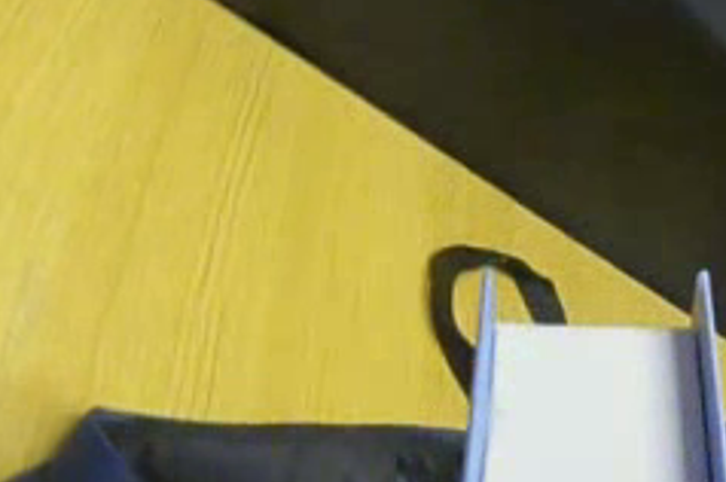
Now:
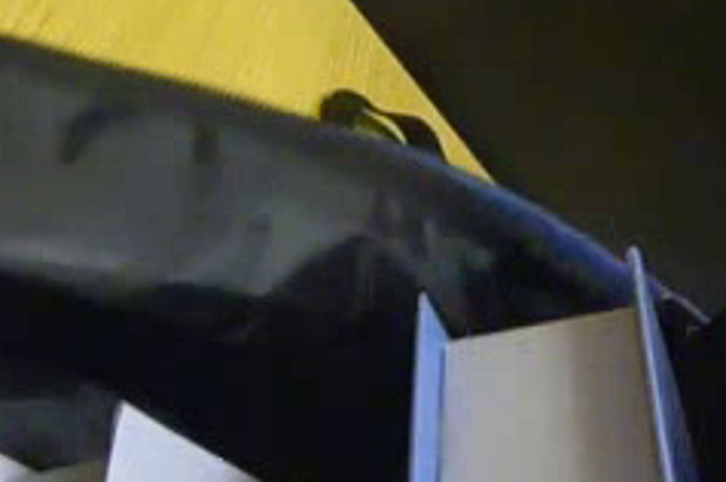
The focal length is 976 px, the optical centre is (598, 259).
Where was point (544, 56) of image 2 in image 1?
[604, 171]
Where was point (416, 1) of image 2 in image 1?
[492, 148]
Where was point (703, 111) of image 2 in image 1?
out of view
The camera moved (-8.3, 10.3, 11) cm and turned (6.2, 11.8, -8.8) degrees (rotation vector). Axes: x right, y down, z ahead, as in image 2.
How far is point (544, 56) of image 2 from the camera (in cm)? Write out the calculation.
Match in image 1: (604, 171)
Lens distortion: too large to triangulate
Estimated depth ~ 44.7 cm
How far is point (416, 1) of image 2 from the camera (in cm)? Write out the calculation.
Match in image 1: (492, 148)
Lens distortion: too large to triangulate
Estimated depth ~ 42.4 cm
